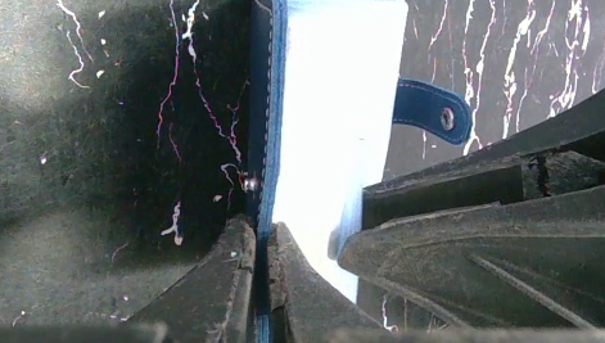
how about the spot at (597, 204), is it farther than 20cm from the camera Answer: No.
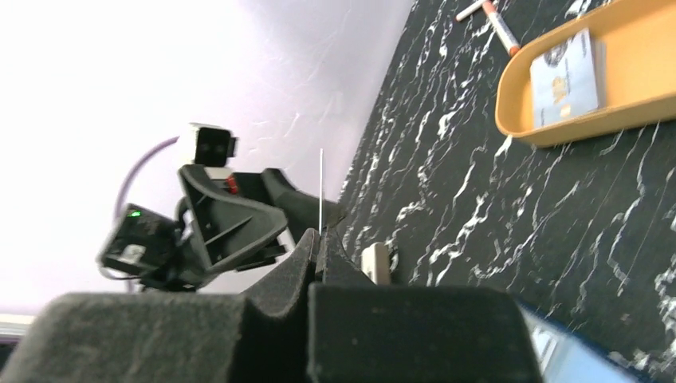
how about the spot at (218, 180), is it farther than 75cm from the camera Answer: No.
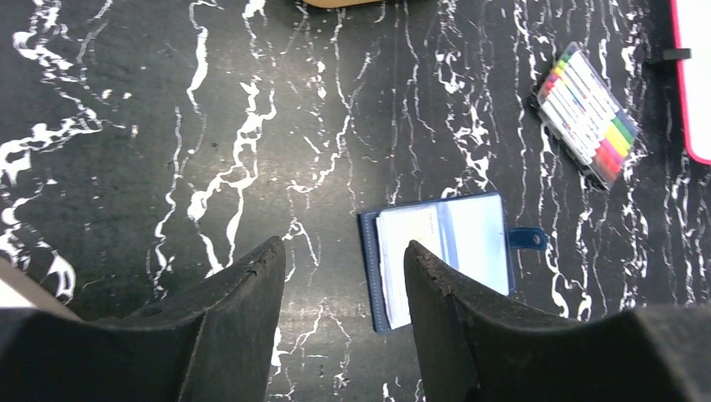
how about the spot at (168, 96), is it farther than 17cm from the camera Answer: Yes.
